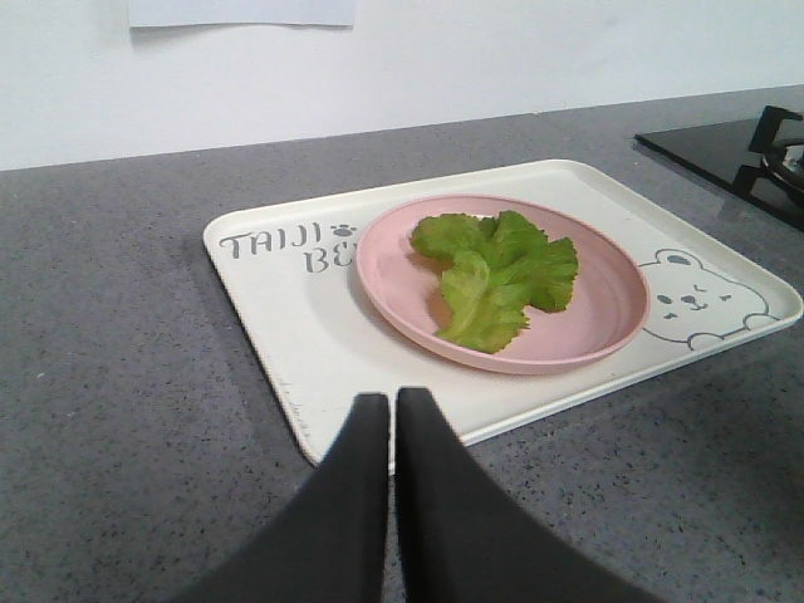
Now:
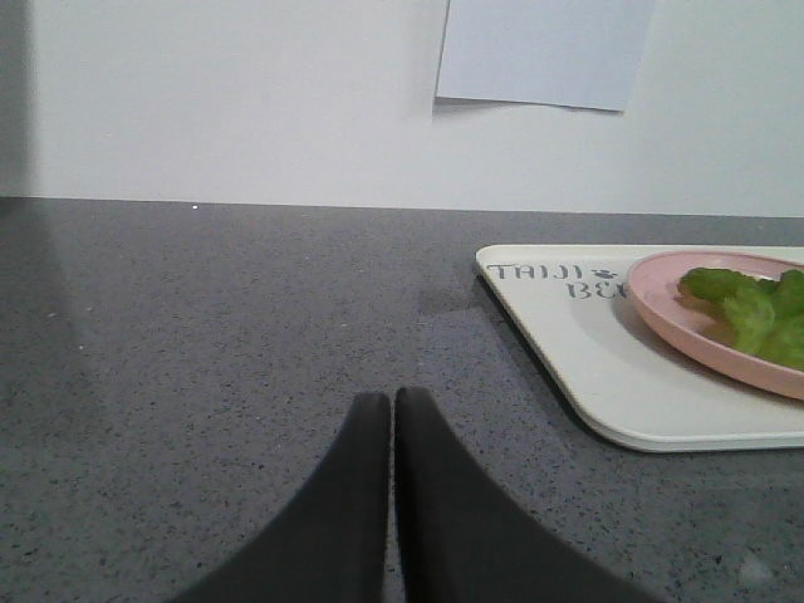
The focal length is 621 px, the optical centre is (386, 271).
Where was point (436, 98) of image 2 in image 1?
[133, 28]
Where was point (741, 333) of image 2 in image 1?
[457, 309]
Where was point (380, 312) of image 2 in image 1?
[88, 341]
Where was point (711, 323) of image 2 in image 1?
[436, 284]
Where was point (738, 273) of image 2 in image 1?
[463, 215]
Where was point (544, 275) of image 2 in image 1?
[282, 244]
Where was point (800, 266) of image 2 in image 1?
[516, 202]
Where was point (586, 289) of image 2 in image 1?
[323, 257]
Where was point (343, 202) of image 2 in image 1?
[43, 161]
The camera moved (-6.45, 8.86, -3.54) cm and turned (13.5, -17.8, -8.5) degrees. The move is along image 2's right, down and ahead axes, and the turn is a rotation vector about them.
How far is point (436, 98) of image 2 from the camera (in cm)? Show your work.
In image 1: (133, 28)
Lens distortion: small
Without the rotation = (133, 28) rotated by (-13.5, 17.8, 8.5) degrees = (370, 179)
Shift in y = 179 - 98 = 81 px
Pixels from centre = 179 - 271 = -92 px
Depth = (focal length * move down - pixels from centre * move ahead) / shift = (621 * 8.86 - (-92) * (-3.54)) / 81 = (5502.06 - 325.68) / 81 = 5176.38 / 81 = 63.9 cm
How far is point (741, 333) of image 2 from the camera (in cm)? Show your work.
In image 1: (457, 309)
Lens distortion: small
Without the rotation = (457, 309) rotated by (-13.5, 17.8, 8.5) degrees = (656, 500)
Shift in y = 500 - 333 = 167 px
Pixels from centre = 500 - 271 = 229 px
Depth = (focal length * move down - pixels from centre * move ahead) / shift = (621 * 8.86 - 229 * (-3.54)) / 167 = (5502.06 - (-810.66)) / 167 = 6312.72 / 167 = 37.8 cm
